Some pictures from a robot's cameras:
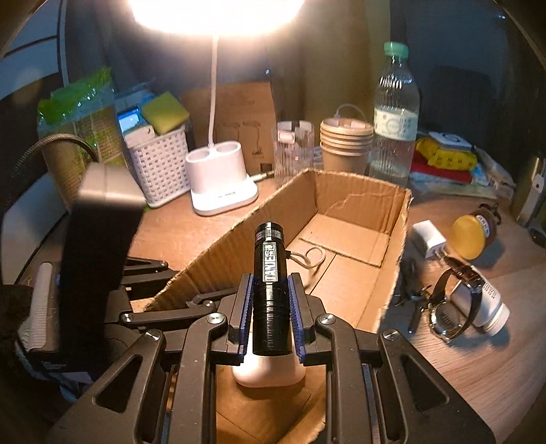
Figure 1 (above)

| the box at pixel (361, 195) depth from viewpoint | 22.7 cm |
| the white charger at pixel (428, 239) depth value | 19.6 cm |
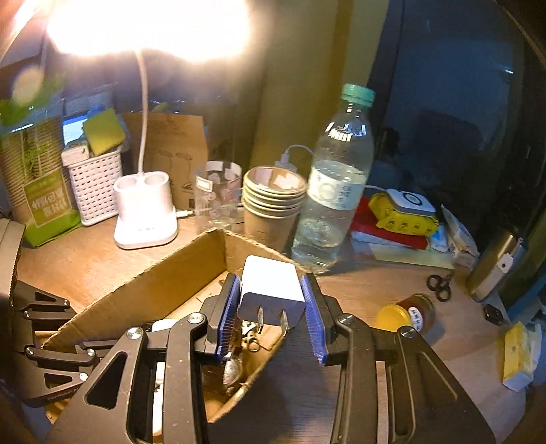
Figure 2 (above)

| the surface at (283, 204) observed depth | 22.3 cm |
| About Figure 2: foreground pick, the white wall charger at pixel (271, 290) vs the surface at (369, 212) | the white wall charger at pixel (271, 290) |
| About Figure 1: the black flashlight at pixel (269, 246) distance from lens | 13.1 cm |
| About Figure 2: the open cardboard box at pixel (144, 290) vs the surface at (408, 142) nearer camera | the open cardboard box at pixel (144, 290) |
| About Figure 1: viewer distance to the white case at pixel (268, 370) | 11.7 cm |
